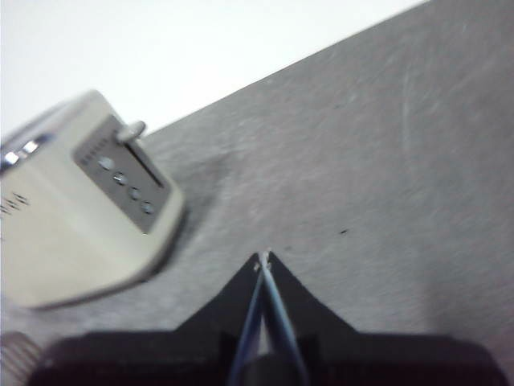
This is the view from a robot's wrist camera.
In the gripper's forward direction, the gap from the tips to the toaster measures 21.2 cm.
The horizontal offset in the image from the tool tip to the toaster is 16.3 cm left.
